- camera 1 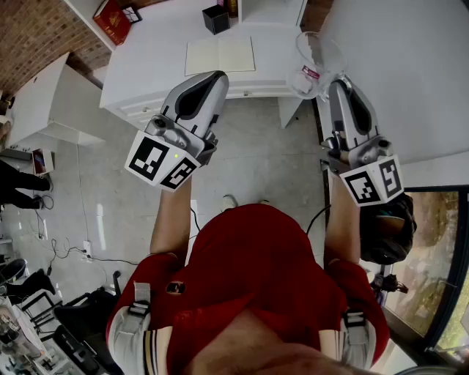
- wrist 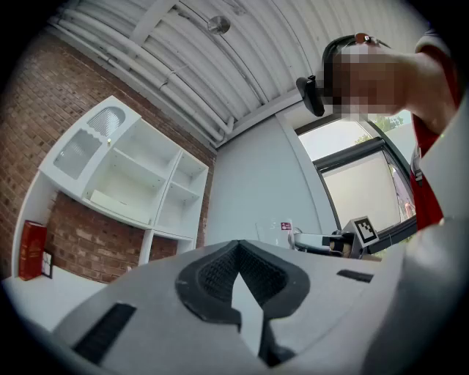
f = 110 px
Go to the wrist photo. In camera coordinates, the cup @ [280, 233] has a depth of 19.1 centimetres.
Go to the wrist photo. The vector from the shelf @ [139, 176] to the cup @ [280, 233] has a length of 87.9 centimetres.
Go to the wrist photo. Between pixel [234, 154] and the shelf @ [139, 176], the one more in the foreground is the shelf @ [139, 176].
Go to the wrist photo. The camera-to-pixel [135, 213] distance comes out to 45.1 centimetres.
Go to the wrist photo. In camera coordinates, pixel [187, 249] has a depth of 68.1 centimetres.
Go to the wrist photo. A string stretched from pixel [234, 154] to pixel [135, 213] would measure 128.4 centimetres.
